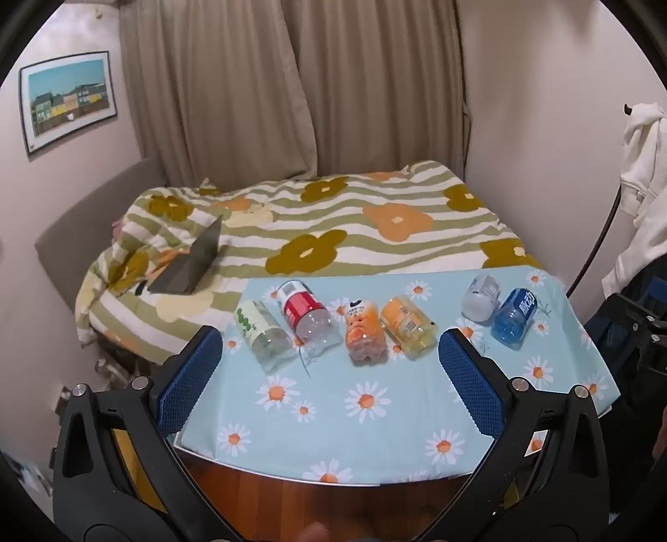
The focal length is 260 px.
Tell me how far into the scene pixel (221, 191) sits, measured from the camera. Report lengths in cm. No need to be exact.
171
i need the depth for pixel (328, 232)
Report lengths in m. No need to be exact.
0.98
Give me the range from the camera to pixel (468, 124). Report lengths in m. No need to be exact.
1.24
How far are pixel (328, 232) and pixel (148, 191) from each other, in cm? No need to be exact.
103
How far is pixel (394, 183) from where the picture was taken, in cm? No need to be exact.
134
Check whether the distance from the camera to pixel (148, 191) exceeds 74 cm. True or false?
True.
